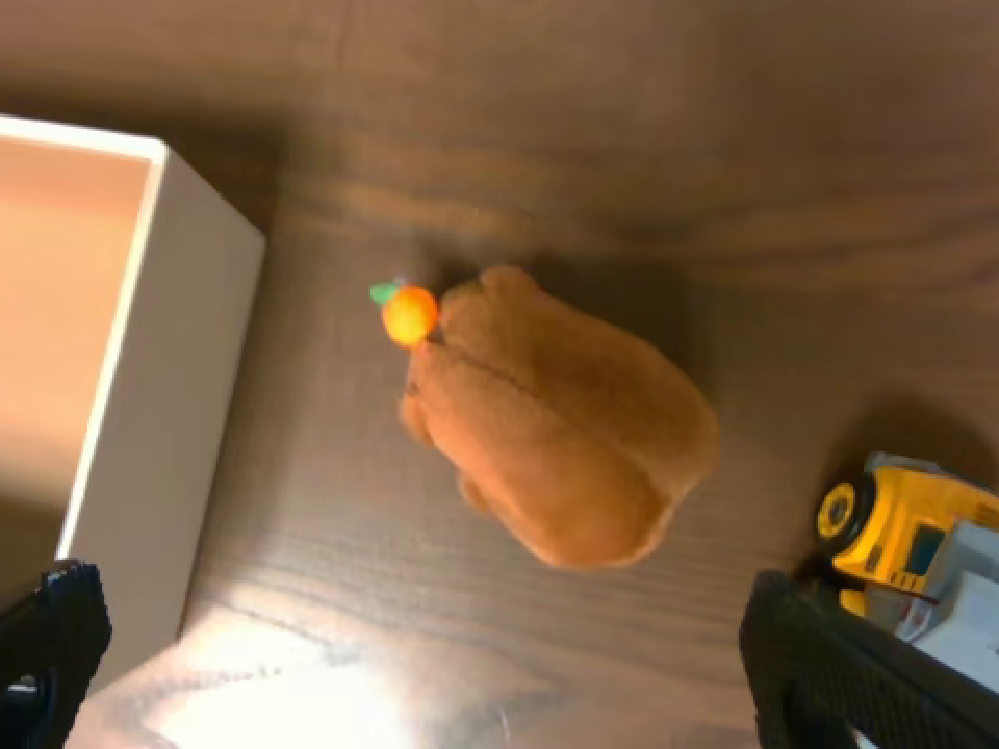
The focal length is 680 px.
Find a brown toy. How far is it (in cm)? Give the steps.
Location: (567, 417)
Endpoints: (441, 338), (672, 509)
Size in the image = √((672 − 441)² + (509 − 338)²) = 287 px
Physical size ≈ 9.4 cm
Depth = focal length × physical size / size in the image = 680 × 9.4 / 287 = 22.3 cm
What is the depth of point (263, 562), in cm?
29.3
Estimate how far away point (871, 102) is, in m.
0.287
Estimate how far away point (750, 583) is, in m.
0.269
